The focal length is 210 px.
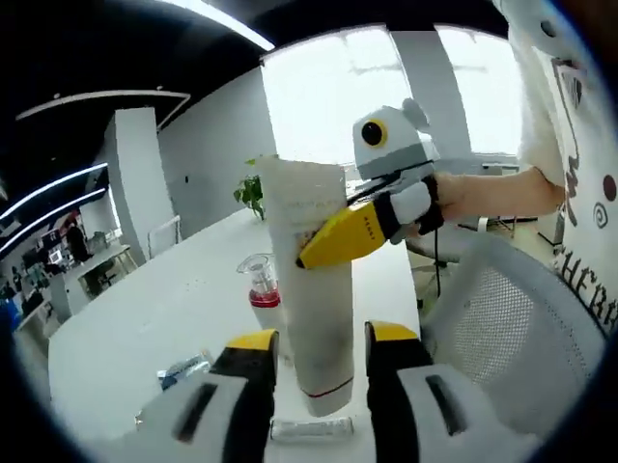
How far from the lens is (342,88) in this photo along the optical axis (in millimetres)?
1972

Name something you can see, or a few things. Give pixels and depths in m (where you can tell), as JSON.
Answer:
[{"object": "clear tube", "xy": [309, 429]}, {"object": "white tube", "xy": [314, 289], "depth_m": 0.107}, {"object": "bluish packet", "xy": [183, 367], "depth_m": 0.234}, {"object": "mesh chair", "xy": [512, 328]}, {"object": "white table", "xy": [145, 309], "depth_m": 0.411}]

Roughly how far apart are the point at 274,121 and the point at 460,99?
2344mm

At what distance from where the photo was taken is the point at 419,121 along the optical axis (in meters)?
0.15

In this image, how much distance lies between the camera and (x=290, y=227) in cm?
10.1

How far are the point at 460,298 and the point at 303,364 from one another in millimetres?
214

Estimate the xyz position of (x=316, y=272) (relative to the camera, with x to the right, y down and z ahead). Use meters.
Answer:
(0.002, 0.022, 0.107)

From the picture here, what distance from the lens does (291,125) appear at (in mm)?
2315

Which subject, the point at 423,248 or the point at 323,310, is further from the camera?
the point at 423,248

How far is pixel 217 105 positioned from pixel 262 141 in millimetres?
1030

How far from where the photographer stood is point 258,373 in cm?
6.2

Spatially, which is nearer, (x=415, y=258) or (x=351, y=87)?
(x=415, y=258)

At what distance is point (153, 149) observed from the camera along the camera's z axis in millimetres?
2088

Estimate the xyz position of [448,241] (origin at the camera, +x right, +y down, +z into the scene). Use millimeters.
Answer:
(888, 70, 1120)

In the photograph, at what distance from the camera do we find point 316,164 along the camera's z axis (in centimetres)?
10.3

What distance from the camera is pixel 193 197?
2996 millimetres

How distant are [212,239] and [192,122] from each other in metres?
2.84

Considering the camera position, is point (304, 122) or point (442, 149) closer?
point (442, 149)
